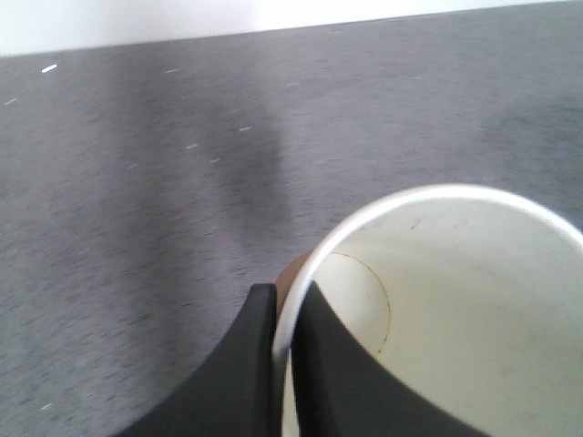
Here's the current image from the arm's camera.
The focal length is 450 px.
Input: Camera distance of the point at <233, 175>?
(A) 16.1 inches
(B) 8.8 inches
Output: A
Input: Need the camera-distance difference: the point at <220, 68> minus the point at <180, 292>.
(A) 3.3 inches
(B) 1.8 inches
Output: A
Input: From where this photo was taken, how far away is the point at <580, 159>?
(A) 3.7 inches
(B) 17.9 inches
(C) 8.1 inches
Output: B
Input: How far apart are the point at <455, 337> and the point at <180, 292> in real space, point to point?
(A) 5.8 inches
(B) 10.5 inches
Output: B
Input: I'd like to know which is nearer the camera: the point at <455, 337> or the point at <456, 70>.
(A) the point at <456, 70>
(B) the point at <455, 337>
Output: B
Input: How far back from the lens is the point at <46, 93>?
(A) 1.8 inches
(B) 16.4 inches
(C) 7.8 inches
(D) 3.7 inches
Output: B
